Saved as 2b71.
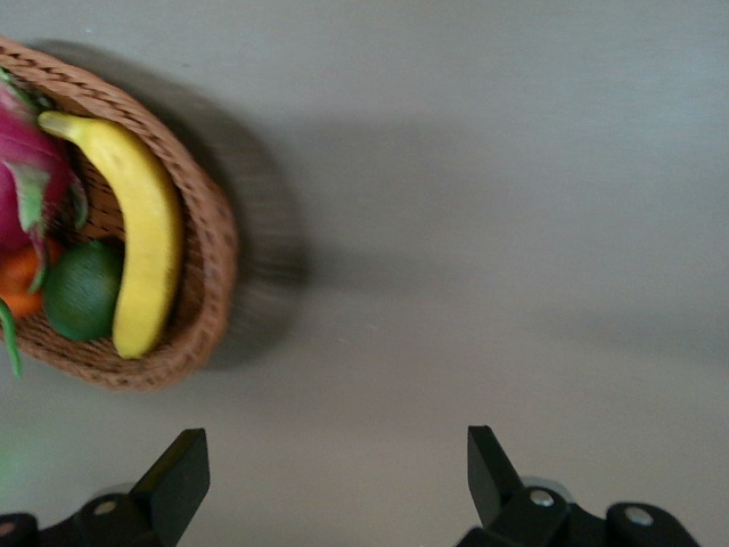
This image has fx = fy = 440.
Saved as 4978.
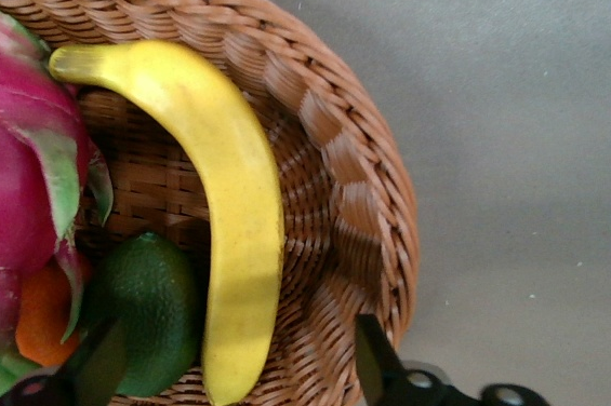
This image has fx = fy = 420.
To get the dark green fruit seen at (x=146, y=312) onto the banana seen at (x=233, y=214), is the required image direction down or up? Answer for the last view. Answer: up
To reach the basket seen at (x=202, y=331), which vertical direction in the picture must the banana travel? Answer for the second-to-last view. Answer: down
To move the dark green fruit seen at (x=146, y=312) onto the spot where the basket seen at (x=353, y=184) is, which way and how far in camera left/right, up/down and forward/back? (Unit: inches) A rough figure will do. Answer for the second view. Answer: right by 4, up by 2, back by 0
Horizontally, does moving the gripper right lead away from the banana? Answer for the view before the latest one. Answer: Yes
